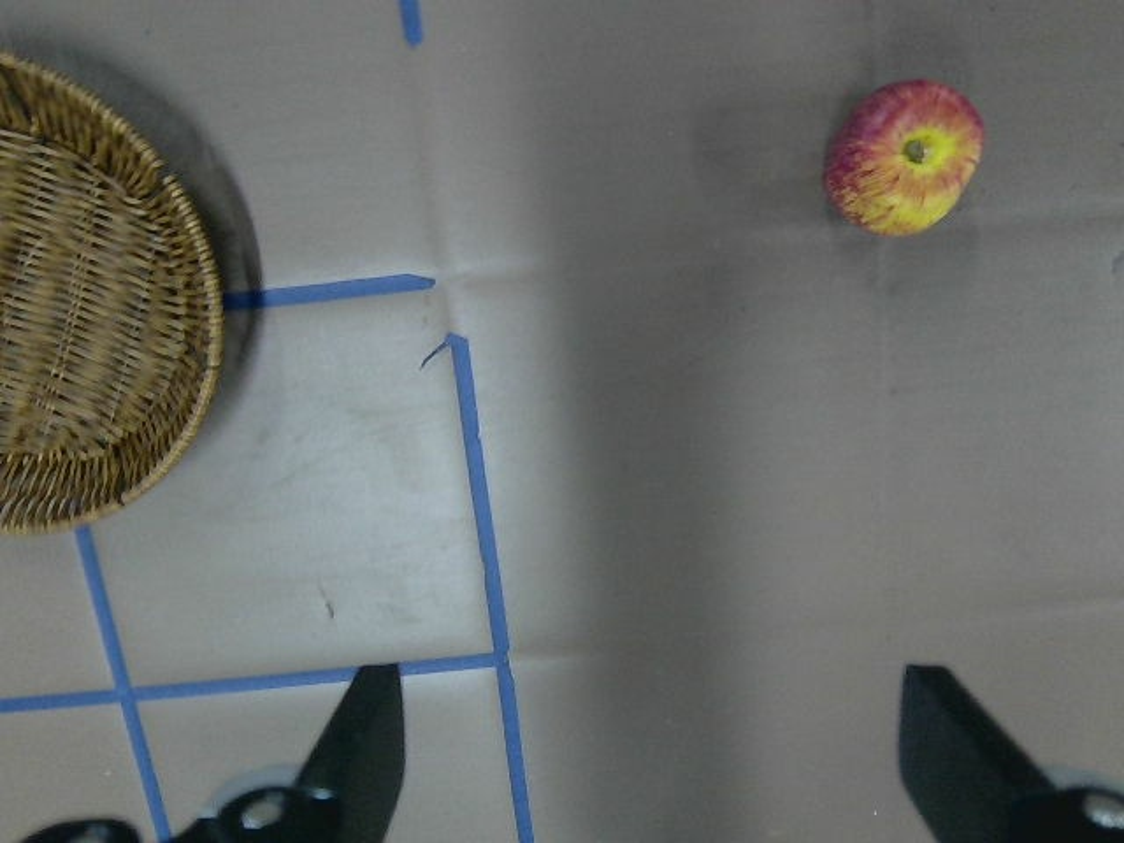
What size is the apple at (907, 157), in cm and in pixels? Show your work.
Physical size ≈ 6.5 cm
Opposite edges: (848, 122), (962, 191)
Size in pixels = √((962 - 848)² + (191 - 122)²) = 133 px
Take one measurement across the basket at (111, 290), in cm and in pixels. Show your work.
Physical size ≈ 20.8 cm
Opposite edges: (111, 111), (111, 510)
Size in pixels = 510 - 111 = 399 px
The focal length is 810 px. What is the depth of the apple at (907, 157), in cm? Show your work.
Depth = focal length · physical size / size in pixels = 810 · 6.5 / 133 = 39.6 cm
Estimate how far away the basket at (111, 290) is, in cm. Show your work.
Depth = focal length · physical size / size in pixels = 810 · 20.8 / 399 = 42.2 cm
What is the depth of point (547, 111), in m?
0.437
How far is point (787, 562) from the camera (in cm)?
50.1
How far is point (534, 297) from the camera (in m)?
0.460
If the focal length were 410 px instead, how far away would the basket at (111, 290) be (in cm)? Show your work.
Depth = focal length · physical size / size in pixels = 410 · 20.8 / 399 = 21.4 cm
